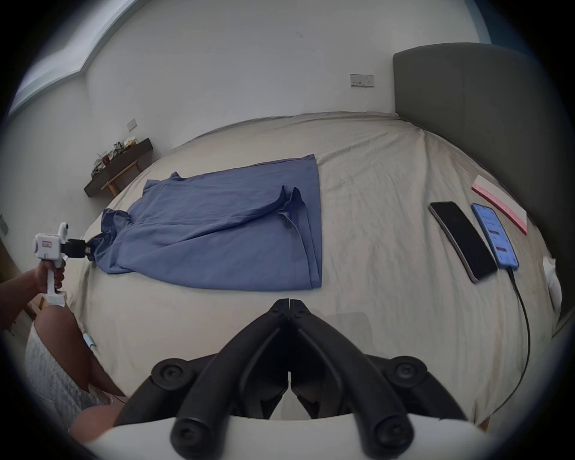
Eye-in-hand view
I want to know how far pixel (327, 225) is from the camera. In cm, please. ~24.6 centimeters
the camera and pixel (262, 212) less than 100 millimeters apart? No
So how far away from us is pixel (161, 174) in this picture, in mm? ~692 millimeters
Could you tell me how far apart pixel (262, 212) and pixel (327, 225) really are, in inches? ~4.1 inches
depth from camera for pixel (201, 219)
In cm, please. ~30.9 centimeters
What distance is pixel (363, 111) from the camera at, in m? ~0.982 meters
